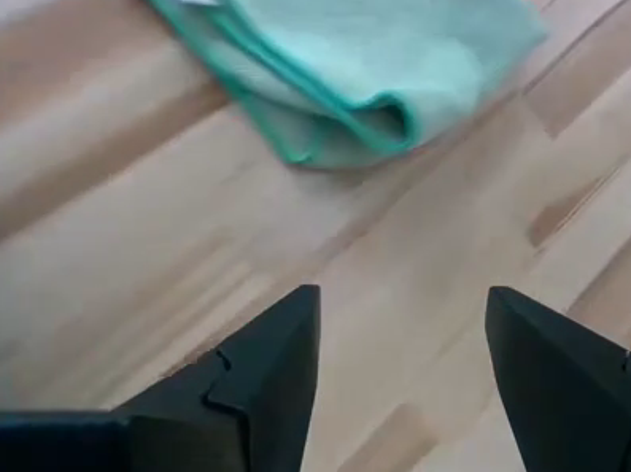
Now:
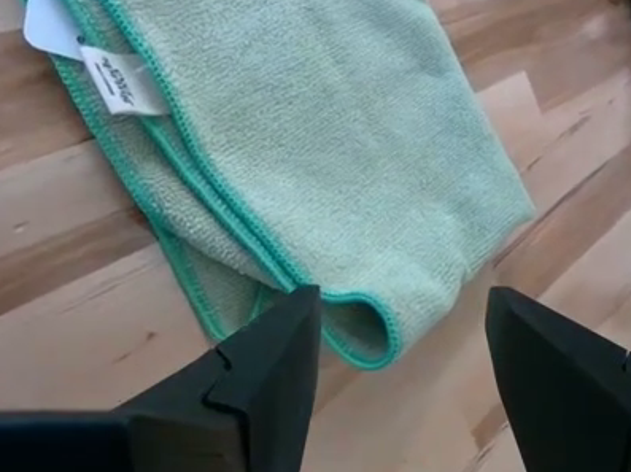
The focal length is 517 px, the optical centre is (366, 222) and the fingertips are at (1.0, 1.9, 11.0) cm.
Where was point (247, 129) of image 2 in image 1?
[286, 6]
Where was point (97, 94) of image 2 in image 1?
out of view
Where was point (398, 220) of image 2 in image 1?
[417, 52]
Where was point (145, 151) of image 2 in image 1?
[214, 34]
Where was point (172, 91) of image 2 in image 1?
out of view
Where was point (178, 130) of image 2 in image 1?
[234, 14]
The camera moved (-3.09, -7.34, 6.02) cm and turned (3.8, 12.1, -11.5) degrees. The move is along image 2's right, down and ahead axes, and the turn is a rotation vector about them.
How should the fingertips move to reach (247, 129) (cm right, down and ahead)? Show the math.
In image 1: (286, 6)
Lens distortion: small
Without the rotation = (286, 6) rotated by (-3.8, -12.1, 11.5) degrees = (217, 13)
Disparity in y = 13 - 129 = -116 px
Pixels from centre = 13 - 222 = -209 px
Depth = (focal length · move down - pixels from centre · move ahead) / disparity = (517 · (-7.34) - (-209) · 6.02) / (-116) = (-3794.78 - (-1258.18)) / (-116) = -2536.6 / (-116) = 21.9 cm
Right of the camera = (x - centre x) · depth / focal length = (247 - 366) · 21.9 / 517 = -5.0 cm
Down from the camera = (y - centre y) · depth / focal length = (129 - 222) · 21.9 / 517 = -3.9 cm
Offset = (right, down, depth) - fingertips = (-5.0, -3.9, 21.9) - (1.0, 1.9, 11.0) = (-6.0, -5.8, 10.9) cm
Between the fingers? no
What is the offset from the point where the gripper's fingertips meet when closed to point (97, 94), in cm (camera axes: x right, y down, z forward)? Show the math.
In image 1: out of view, so can't triangulate
Estimated depth ≈ 18.4 cm
Right of the camera = (x - centre x) · depth / focal length = (97 - 366) · 18.4 / 517 = -9.6 cm
Down from the camera = (y - centre y) · depth / focal length = (94 - 222) · 18.4 / 517 = -4.6 cm
Offset = (right, down, depth) - fingertips = (-9.6, -4.6, 18.4) - (1.0, 1.9, 11.0) = (-10.6, -6.5, 7.4) cm
Between the fingers? no
